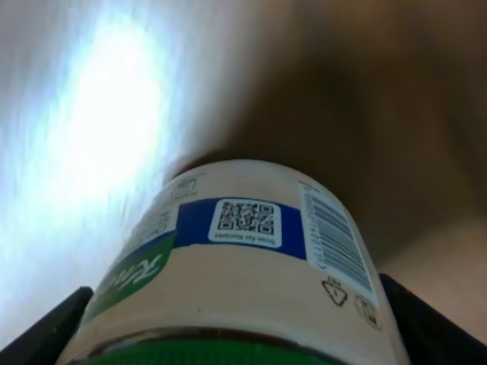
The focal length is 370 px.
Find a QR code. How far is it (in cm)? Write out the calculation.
Position in the image: (245, 216)
Edges: (220, 214), (272, 219)
Size in pixels = √((272 − 220)² + (219 − 214)²) = 52 px
True size ≈ 1.1 cm
Depth = focal length × true size ÷ size in pixels = 370 × 1.1 ÷ 52 = 7.8 cm
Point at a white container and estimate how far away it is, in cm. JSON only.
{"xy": [243, 261], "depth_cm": 6.5}
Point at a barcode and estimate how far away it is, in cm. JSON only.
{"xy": [339, 256], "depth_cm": 7.4}
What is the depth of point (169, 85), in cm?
9.5
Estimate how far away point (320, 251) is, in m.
0.072
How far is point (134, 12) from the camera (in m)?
0.087
